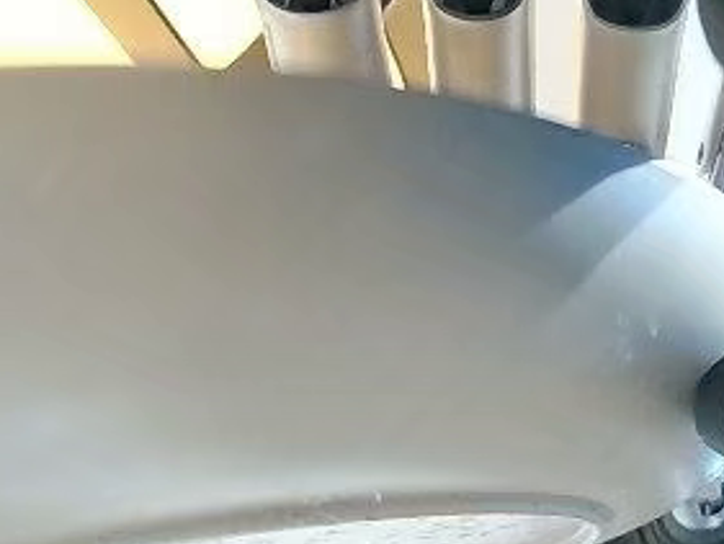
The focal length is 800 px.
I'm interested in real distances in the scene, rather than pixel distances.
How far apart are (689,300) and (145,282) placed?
0.08 meters

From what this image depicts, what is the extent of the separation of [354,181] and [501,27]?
0.07 metres

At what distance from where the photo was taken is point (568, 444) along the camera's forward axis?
0.407 ft

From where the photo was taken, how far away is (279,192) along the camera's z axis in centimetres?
10.3

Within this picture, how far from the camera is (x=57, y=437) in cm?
10.6

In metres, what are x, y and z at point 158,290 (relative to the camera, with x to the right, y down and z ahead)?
(-0.023, 0.002, 0.103)

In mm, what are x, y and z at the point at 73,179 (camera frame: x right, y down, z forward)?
(-31, -10, 99)

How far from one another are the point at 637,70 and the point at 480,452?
8.3 centimetres

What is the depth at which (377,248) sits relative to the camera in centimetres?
10.6

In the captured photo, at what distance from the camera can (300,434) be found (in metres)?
0.11

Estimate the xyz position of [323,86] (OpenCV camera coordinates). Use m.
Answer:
(-0.004, -0.022, 0.103)

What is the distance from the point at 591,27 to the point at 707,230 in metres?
0.05

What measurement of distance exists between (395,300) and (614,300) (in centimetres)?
3.6

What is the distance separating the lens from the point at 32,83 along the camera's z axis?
0.10 metres

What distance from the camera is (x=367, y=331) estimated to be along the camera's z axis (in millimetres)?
108

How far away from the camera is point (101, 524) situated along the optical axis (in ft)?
0.36

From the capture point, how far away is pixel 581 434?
0.408ft

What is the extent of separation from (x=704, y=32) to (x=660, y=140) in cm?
8.9
